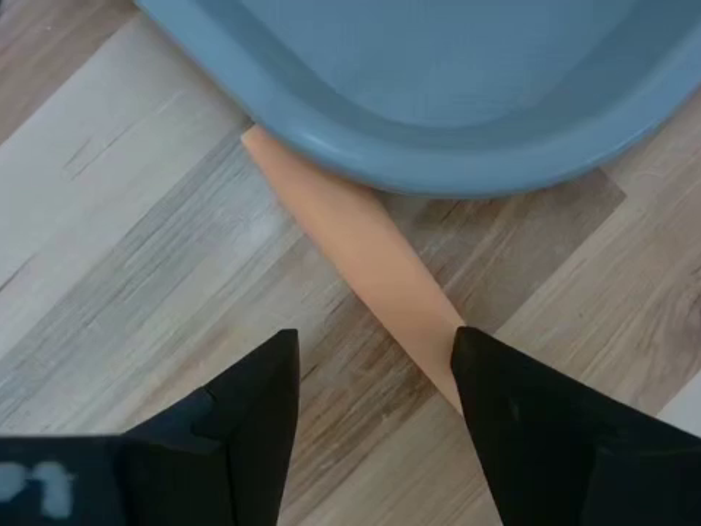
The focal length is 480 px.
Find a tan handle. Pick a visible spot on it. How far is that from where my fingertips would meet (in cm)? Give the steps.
Where the fingertips would meet: pixel (382, 351), depth ~ 11.0 cm
Tan handle: pixel (365, 256), depth ~ 12.3 cm
Forward = object depth - fingertip depth = 12.3 - 11.0 = 1.3 cm
Right of the fingertips ~ -0.3 cm
Down from the fingertips ~ -2.2 cm
Straight-line distance = sqrt(forward**2 + right**2 + down**2) = sqrt(1.3**2 + (-0.3)**2 + (-2.2)**2) = 2.6 cm
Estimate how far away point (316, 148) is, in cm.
10.9
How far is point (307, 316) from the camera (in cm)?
12.4
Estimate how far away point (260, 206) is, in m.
0.126
